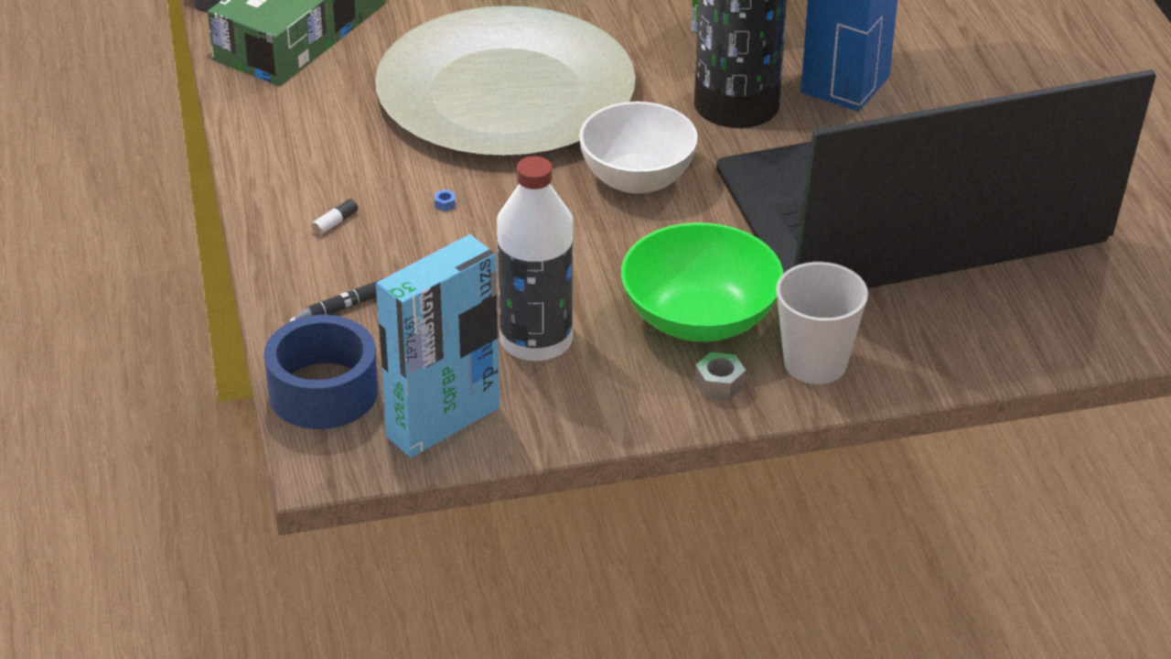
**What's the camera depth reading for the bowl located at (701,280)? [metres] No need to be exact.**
2.2m

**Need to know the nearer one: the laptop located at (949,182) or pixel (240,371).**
the laptop located at (949,182)

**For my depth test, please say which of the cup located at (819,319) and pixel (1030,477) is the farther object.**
pixel (1030,477)

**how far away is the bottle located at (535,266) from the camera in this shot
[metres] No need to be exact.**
2.1m

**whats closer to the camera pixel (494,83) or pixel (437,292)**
pixel (437,292)

